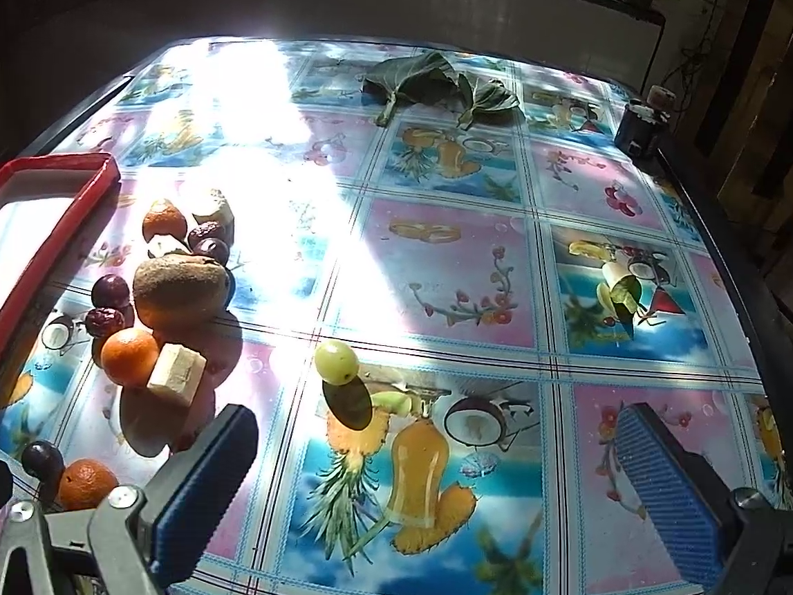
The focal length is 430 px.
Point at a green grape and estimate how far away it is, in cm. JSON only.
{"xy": [334, 360], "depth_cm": 21.6}
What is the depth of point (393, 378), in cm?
23.5
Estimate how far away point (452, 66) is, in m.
0.529
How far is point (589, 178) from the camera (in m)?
0.410
